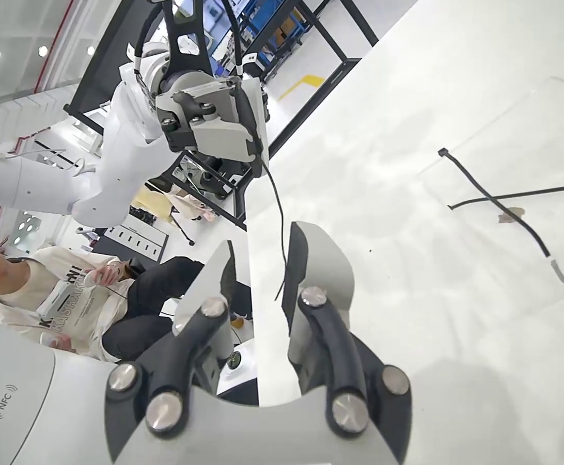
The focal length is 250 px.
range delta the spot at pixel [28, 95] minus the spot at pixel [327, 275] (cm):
287.0
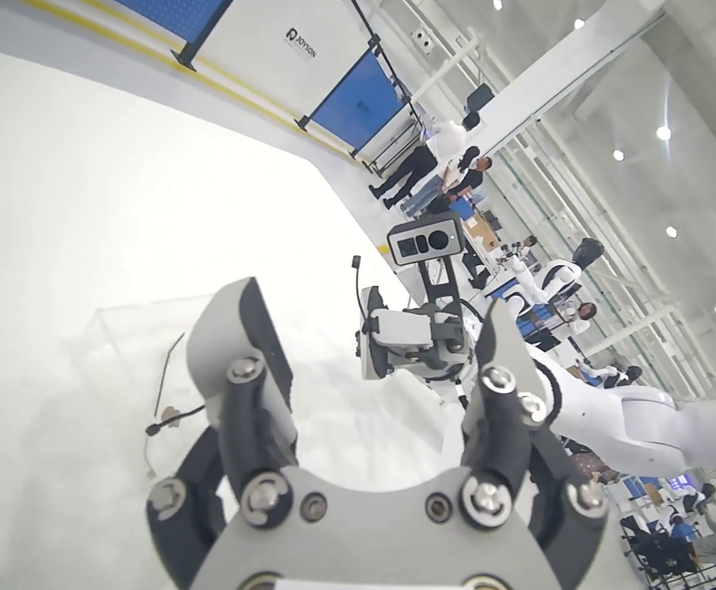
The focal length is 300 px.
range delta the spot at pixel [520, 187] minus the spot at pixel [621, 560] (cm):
209.4
